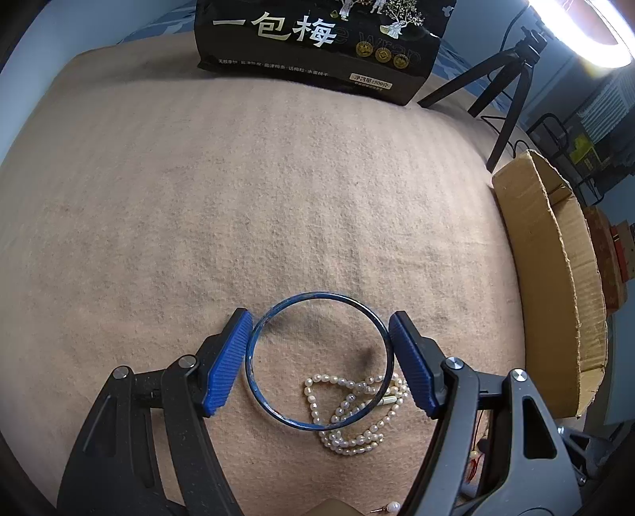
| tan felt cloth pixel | (x=238, y=178) |
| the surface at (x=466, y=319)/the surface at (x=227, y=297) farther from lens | The surface at (x=466, y=319). |
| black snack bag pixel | (x=325, y=43) |
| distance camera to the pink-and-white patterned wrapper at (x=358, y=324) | Not in view. |
